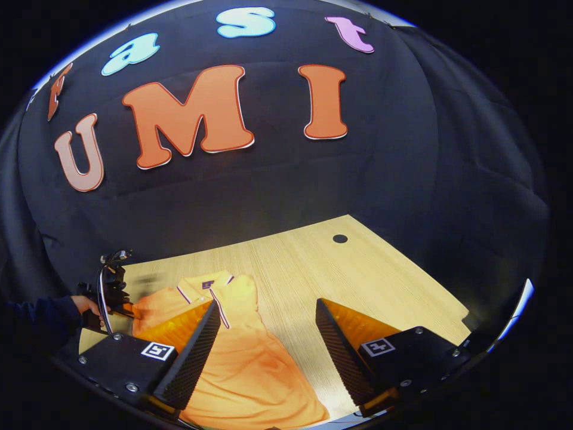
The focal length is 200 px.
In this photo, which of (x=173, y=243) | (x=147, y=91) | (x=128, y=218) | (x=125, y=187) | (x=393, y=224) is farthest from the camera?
(x=393, y=224)

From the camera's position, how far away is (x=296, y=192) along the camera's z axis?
0.623 m

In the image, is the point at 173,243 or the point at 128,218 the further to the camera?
the point at 173,243

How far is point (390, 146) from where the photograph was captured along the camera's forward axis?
0.601 m

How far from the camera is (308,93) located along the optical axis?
17.39 inches

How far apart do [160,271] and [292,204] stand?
0.515 metres

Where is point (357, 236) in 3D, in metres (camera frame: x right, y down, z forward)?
(0.246, 0.080, 0.630)

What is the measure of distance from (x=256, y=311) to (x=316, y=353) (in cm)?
17.1

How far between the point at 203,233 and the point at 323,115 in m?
0.570

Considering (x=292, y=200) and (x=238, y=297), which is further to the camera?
(x=292, y=200)

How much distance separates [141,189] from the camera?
0.442 m

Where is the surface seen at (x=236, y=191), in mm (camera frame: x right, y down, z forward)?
(-146, -80, 551)

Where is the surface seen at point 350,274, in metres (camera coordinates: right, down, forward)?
(0.171, 0.174, 0.466)

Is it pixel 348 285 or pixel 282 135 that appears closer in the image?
pixel 348 285

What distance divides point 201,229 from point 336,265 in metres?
0.438

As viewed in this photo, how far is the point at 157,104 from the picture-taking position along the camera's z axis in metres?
0.329

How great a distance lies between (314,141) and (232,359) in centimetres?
65.0

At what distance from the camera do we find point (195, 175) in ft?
1.580

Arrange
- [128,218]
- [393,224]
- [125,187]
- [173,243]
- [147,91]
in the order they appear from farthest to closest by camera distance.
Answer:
1. [393,224]
2. [173,243]
3. [128,218]
4. [125,187]
5. [147,91]

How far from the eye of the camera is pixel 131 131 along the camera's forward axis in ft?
1.120

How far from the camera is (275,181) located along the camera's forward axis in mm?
575

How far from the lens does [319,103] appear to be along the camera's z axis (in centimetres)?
46.7

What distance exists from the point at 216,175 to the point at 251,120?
19.9 cm
